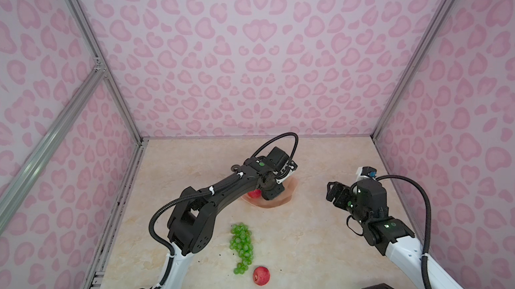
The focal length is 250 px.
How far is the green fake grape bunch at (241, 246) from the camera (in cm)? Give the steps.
Edge pixels: (237, 223), (245, 270)
Physical size ≈ 15.6 cm
Size in pixels = √((245 - 237)² + (270 - 223)²) = 48 px
Distance = focal length · physical size / size in pixels = 250 · 15.6 / 48 = 81.2 cm
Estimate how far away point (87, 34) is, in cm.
85.2
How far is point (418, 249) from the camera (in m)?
0.520
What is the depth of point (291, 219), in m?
0.956
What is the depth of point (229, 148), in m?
1.192
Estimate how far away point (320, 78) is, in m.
1.033
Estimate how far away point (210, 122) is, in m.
1.210
